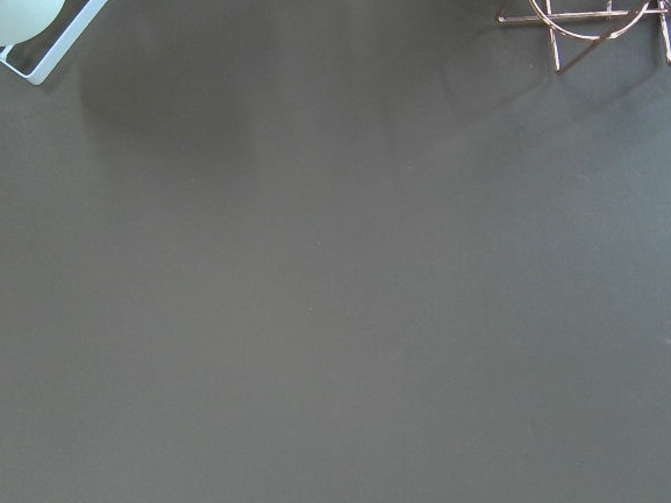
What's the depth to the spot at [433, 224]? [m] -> It's about 0.393 metres away.
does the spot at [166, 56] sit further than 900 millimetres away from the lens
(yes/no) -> No.
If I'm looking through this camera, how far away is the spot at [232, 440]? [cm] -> 37.6 centimetres or so.
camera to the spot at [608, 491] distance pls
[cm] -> Its depth is about 38.4 centimetres.
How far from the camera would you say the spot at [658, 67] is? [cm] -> About 40.9 centimetres.
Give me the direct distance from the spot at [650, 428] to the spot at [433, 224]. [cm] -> That's roughly 21.8 centimetres.
